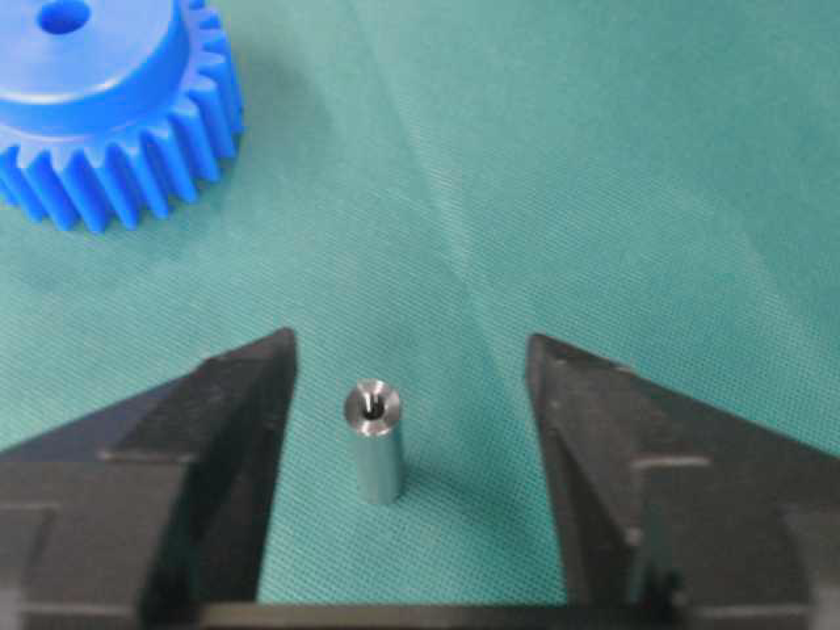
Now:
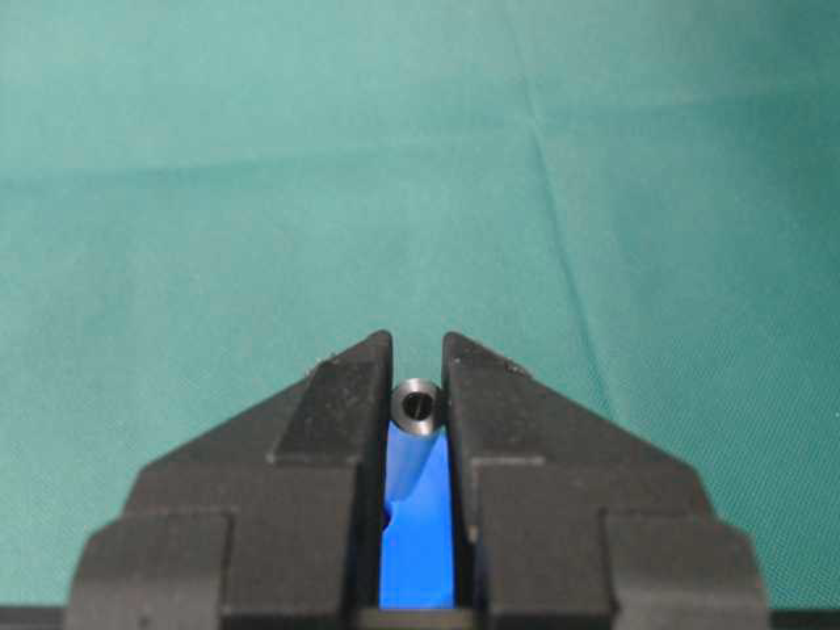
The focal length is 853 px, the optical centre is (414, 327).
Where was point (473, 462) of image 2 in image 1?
on the gripper
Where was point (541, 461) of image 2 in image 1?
on the gripper
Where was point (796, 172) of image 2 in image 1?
out of view
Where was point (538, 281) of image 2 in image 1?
out of view
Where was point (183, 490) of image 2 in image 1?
on the gripper
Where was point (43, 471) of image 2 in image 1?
out of view
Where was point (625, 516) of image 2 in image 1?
on the gripper
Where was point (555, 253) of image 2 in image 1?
out of view
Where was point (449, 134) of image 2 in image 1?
out of view
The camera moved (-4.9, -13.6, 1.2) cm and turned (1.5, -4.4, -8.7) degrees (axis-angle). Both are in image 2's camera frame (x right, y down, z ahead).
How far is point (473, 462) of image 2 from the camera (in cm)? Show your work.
Same point in image 1: it moves with the camera, so can't triangulate
Estimated depth ~ 10.6 cm
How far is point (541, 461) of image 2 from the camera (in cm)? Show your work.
Same point in image 1: it moves with the camera, so can't triangulate
Estimated depth ~ 9.7 cm
